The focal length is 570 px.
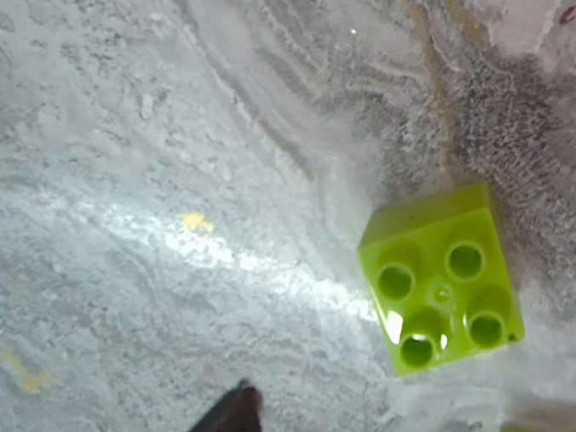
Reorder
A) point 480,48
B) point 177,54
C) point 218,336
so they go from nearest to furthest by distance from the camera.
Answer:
point 480,48
point 177,54
point 218,336

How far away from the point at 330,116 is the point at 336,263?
3.7 cm

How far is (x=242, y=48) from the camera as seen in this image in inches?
5.80

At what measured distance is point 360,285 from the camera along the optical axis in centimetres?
16.1

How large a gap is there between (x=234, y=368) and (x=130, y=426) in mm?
34

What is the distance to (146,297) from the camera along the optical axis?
17.8 cm

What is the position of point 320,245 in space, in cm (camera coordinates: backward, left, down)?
(-16.0, -1.0, 0.7)

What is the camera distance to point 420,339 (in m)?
0.140

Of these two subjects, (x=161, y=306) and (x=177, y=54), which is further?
(x=161, y=306)

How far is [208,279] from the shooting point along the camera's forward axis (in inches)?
6.76

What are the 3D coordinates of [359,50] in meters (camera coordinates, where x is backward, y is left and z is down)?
(-0.139, -0.017, -0.037)

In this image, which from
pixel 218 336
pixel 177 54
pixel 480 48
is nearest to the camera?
pixel 480 48

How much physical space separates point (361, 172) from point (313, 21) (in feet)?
0.123

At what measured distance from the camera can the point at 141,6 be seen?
15.1 centimetres

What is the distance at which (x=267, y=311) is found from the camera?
0.559ft

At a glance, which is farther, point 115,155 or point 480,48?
point 115,155

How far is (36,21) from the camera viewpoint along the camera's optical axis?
0.160 metres

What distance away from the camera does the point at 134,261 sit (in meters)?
0.175

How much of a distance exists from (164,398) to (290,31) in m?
0.102

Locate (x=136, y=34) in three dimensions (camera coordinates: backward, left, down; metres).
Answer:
(-0.154, 0.036, -0.042)

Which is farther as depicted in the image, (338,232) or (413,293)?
(338,232)

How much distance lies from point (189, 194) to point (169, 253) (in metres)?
0.016

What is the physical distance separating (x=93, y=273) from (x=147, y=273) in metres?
0.014
